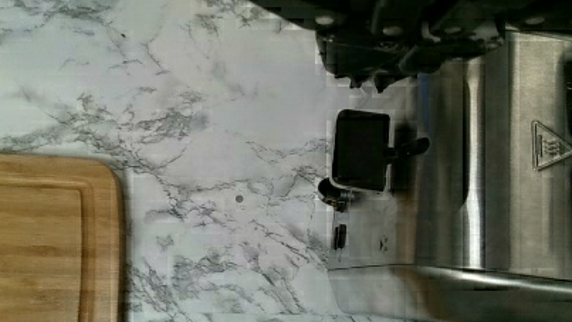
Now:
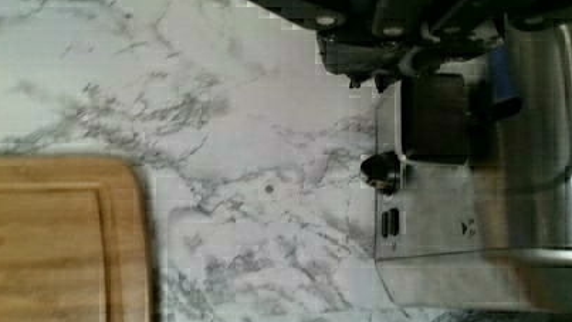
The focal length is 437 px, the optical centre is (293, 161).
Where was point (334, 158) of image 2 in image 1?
[301, 174]
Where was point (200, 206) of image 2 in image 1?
[175, 210]
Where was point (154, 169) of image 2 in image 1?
[135, 173]
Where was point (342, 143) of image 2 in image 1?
[310, 162]
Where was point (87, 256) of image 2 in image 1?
[67, 246]
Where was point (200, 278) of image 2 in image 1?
[168, 275]
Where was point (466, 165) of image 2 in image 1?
[385, 191]
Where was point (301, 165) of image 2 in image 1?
[271, 179]
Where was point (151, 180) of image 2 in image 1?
[131, 183]
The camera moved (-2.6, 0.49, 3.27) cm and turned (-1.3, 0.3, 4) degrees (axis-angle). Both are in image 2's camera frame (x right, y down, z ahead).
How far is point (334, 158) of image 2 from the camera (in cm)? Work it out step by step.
In image 1: (301, 174)
Lens distortion: small
Corrected for the turn = (301, 174) rotated by (1.3, -0.3, -4) degrees = (299, 164)
Parallax in x = 299 - 334 = -35 px
Pixels from centre = 299 - 293 = 6 px
Depth = (focal length · move right - pixels from centre · move ahead) / parallax = (437 · (-2.6) - 6 · 3.27) / (-35) = (-1136.2 - 19.62) / (-35) = -1155.82 / (-35) = 33.0 cm
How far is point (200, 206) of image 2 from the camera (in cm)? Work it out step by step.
In image 1: (175, 210)
Lens distortion: small
Corrected for the turn = (175, 210) rotated by (1.3, -0.3, -4) degrees = (176, 208)
Parallax in x = 176 - 200 = -24 px
Pixels from centre = 176 - 293 = -117 px
Depth = (focal length · move right - pixels from centre · move ahead) / parallax = (437 · (-2.6) - (-117) · 3.27) / (-24) = (-1136.2 - (-382.59)) / (-24) = -753.61 / (-24) = 31.4 cm
